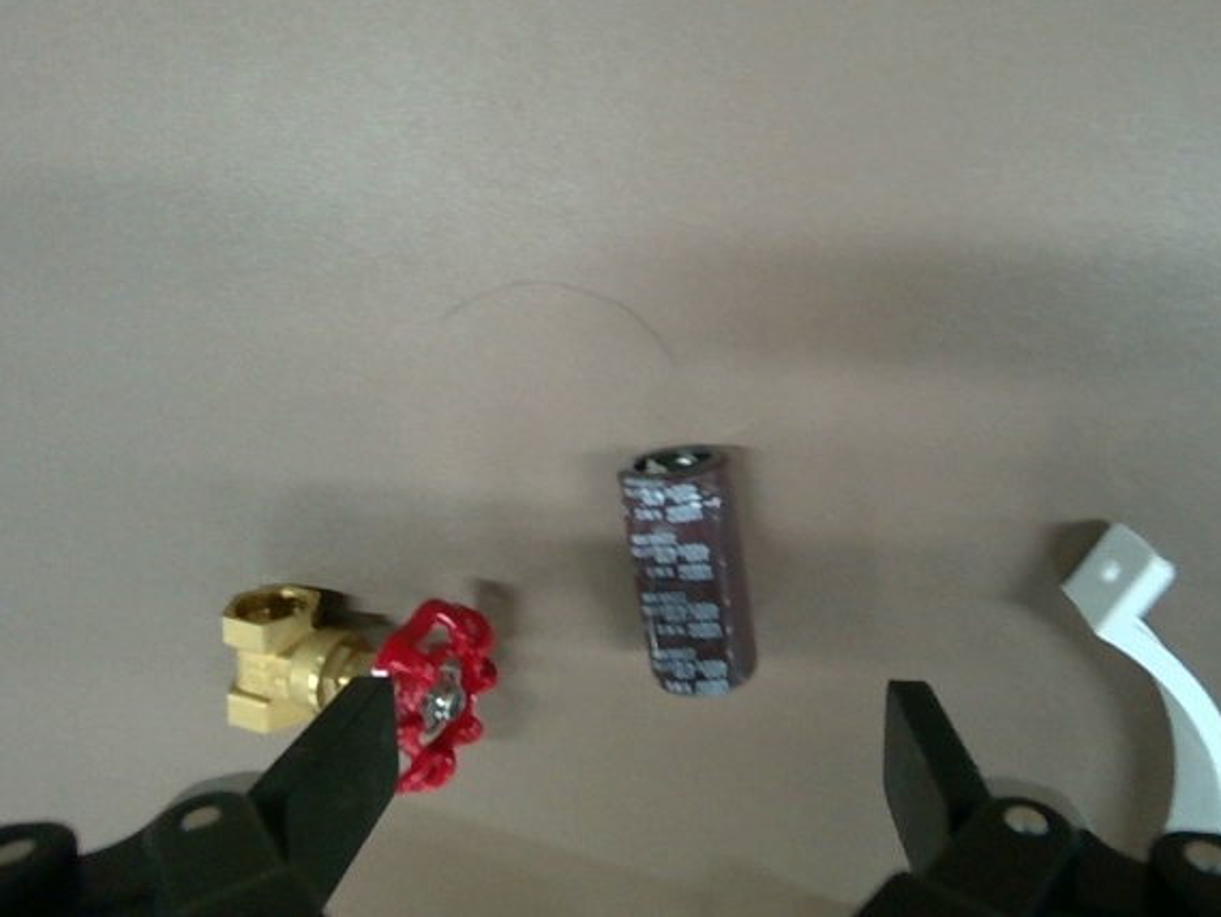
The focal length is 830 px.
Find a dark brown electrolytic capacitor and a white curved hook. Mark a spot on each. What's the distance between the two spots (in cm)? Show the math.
Dark brown electrolytic capacitor: pixel (673, 489), depth ≈ 20.8 cm
White curved hook: pixel (1125, 575), depth ≈ 21.4 cm
Offset across the image ≈ 11.9 cm
Depth offset = 21.4 − 20.8 = 0.6 cm
Total distance = √(offset across the image² + depth offset²) = √(11.9² + 0.6²) = 11.9 cm
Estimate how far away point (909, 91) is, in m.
0.211
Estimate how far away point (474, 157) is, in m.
0.218
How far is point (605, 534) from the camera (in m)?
0.240
